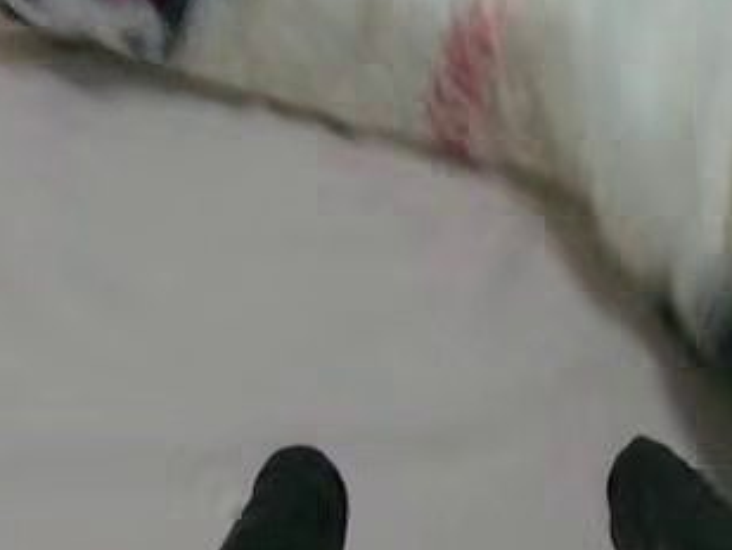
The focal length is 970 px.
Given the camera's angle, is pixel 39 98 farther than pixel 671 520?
Yes

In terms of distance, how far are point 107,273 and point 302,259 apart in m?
0.079

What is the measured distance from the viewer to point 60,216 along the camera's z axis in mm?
417

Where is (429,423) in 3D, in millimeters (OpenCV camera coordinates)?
(21, 49, 310)

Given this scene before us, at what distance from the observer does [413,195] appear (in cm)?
39.1

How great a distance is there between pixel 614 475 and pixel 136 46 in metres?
0.426

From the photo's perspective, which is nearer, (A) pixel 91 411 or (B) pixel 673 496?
(B) pixel 673 496

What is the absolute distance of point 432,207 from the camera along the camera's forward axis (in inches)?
15.09

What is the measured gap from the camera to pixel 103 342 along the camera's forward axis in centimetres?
35.9

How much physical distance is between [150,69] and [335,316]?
20.6cm

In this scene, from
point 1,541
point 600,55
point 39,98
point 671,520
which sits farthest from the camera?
point 39,98

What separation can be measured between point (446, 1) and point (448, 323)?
0.458 ft

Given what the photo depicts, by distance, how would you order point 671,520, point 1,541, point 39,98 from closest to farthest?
point 671,520
point 1,541
point 39,98

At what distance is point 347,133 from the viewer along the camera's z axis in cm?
42.6

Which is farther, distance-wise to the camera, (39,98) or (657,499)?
(39,98)

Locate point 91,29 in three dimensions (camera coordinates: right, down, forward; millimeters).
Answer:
(-136, -121, 485)

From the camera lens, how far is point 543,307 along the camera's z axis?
0.338m

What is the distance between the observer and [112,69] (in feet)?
1.622

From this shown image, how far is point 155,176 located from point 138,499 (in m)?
0.168

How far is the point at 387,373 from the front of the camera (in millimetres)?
328

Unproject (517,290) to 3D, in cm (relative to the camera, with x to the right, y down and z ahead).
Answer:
(5.5, 0.6, 34.5)

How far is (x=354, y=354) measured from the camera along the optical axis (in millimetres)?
336
